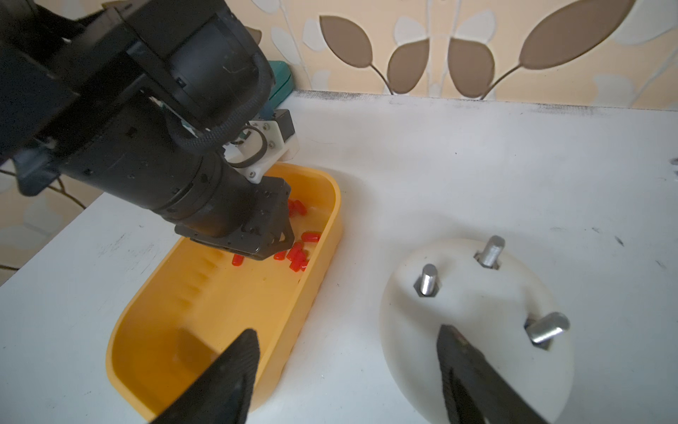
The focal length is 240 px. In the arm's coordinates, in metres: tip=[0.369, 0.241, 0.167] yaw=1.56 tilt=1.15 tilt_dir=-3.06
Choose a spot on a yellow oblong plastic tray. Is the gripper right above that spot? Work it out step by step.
Yellow oblong plastic tray: at (201, 299)
Where the gripper would land: (380, 381)
Offset right in the image ≈ -0.216 m
Offset up in the image ≈ 0.081 m
Image right, in the arm's axes = (cos(yaw), sin(yaw)) = (cos(1.56), sin(1.56)) = (0.011, 1.000)
Image up, in the arm's axes = (-sin(yaw), cos(yaw)) = (-1.000, 0.011)
Move = offset right * image right + offset up * image up = -0.216 * (0.011, 1.000) + 0.081 * (-1.000, 0.011) = (-0.083, -0.215) m
Target = tip + move = (0.369, 0.241) + (-0.083, -0.215) = (0.286, 0.026) m
Distance to move = sqrt((-0.083)^2 + (-0.215)^2) = 0.230 m
Lined up (within 0.02 m)? 0.230 >= 0.02, so no
